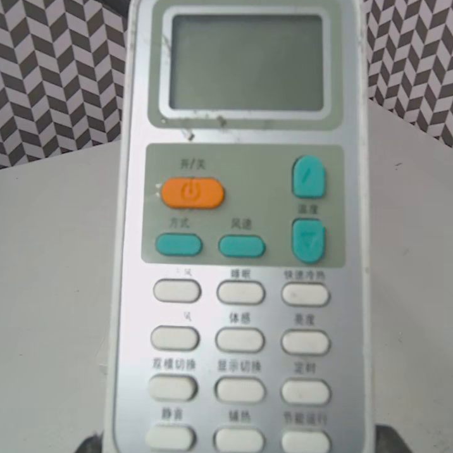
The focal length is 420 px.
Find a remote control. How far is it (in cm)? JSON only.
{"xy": [237, 415], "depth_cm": 8.0}
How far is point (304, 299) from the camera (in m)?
0.084
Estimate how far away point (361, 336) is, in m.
0.084
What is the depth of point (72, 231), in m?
0.492
